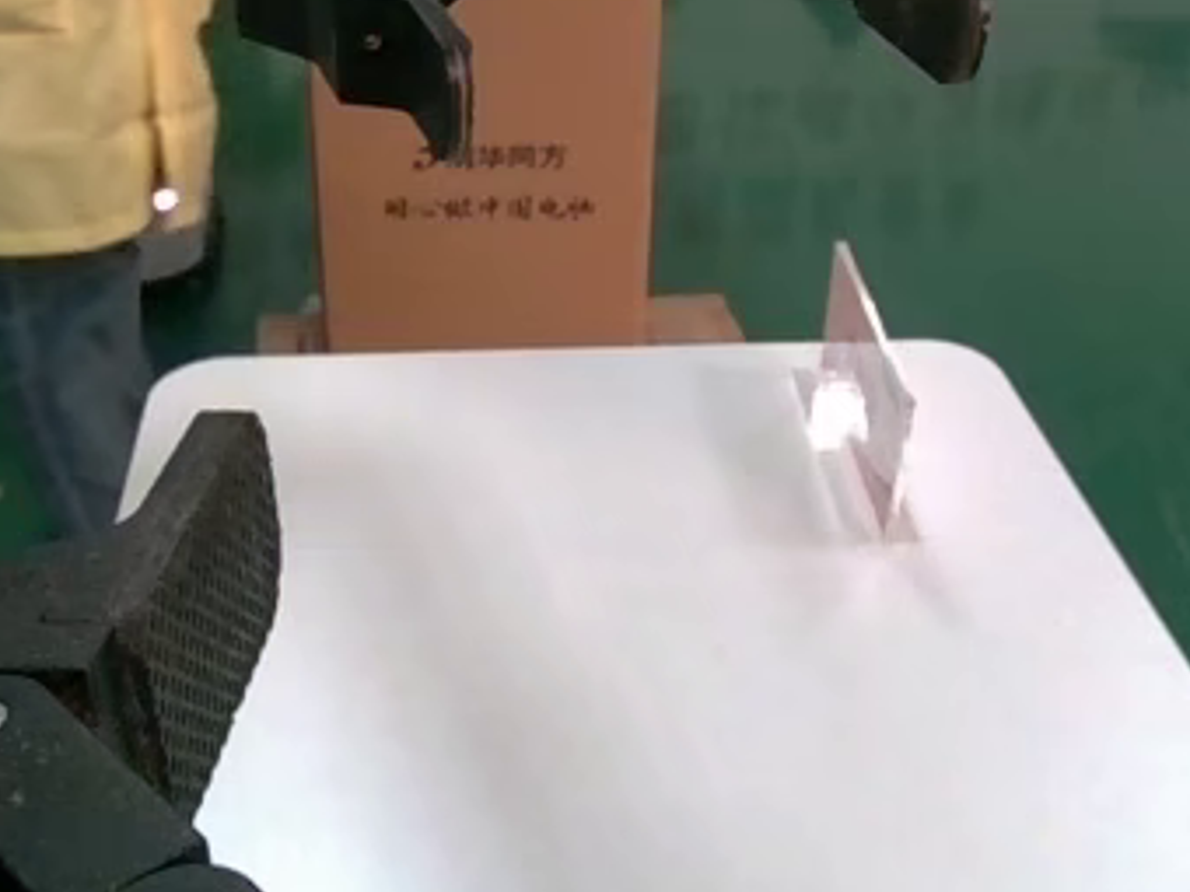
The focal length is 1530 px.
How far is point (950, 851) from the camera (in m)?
0.624
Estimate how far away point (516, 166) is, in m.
1.362
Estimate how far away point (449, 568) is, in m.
0.769
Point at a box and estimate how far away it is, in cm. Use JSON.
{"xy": [481, 243], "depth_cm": 140.2}
